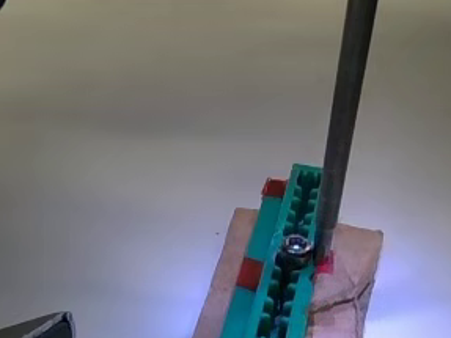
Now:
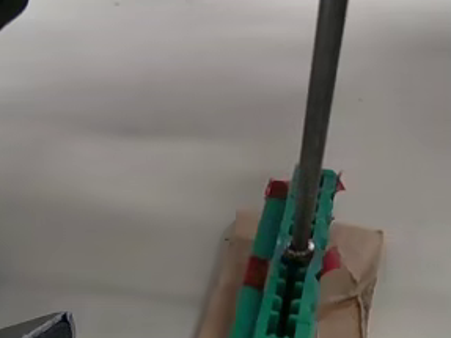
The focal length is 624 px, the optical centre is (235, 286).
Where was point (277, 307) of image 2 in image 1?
[268, 309]
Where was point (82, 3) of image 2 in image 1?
out of view
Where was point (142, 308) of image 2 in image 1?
[131, 308]
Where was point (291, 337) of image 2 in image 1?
out of view
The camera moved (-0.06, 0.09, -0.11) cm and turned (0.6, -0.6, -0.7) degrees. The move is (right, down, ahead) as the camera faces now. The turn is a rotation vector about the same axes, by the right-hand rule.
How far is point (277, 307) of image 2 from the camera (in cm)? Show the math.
Match in image 1: (268, 309)
Lens distortion: small
Corrected for the turn = (268, 309) rotated by (-0.6, 0.6, 0.7) degrees = (274, 316)
Disparity in y = 316 - 307 = 9 px, too small to triangulate
Depth by eye ≈ 9.6 cm
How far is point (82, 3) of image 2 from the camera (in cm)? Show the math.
Match in image 1: out of view, so can't triangulate
Depth by eye ≈ 20.1 cm
